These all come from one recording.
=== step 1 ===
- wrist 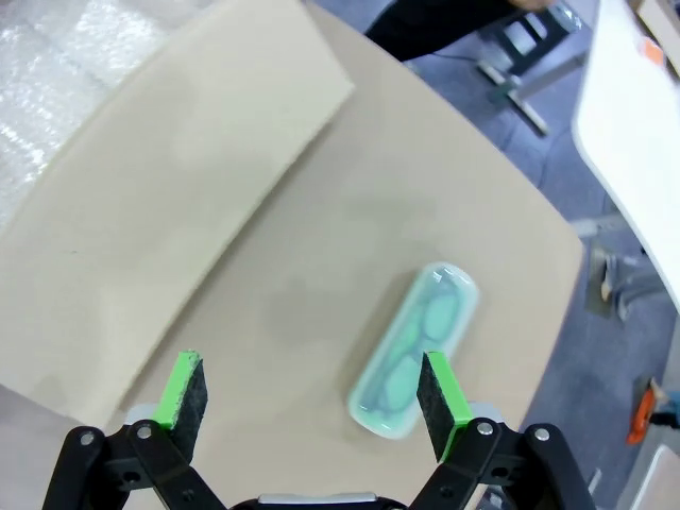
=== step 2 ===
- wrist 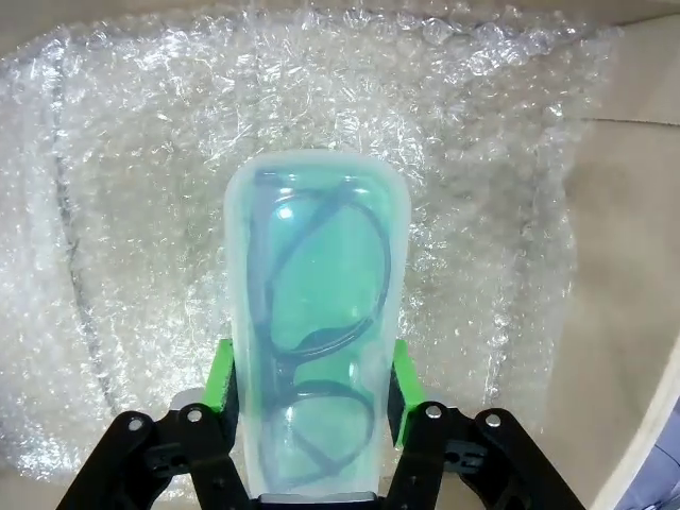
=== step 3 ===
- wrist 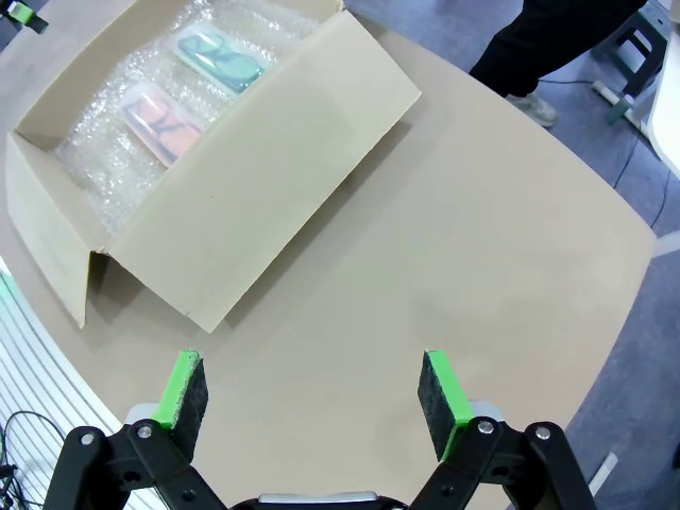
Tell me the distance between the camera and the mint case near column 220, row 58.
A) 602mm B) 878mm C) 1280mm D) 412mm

D

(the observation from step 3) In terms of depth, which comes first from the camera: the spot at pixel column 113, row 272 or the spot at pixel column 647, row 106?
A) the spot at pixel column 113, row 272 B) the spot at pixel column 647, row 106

A

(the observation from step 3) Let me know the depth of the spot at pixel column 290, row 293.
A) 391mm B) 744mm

A

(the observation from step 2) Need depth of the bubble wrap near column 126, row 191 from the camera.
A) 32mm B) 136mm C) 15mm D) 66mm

B

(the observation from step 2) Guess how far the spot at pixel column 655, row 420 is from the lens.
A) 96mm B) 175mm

A

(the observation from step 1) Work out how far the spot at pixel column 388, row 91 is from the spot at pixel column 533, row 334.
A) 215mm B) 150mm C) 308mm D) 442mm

C

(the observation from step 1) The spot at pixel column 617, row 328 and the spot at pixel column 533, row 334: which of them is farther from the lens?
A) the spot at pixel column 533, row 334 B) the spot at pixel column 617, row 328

B

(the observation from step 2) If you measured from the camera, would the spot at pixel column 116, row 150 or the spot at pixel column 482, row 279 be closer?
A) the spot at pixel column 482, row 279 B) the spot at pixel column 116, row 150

B

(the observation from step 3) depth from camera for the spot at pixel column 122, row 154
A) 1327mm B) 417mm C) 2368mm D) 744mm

B

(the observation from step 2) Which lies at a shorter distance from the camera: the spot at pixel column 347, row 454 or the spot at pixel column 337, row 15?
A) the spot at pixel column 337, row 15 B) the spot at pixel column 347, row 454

A

